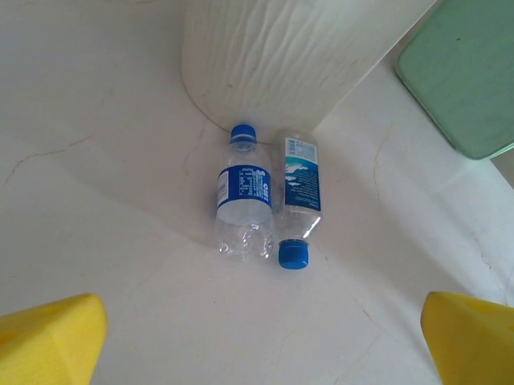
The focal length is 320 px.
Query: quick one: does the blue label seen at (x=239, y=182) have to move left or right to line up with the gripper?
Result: right
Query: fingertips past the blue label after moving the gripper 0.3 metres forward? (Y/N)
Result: Y
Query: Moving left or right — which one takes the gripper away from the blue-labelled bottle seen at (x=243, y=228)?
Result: right
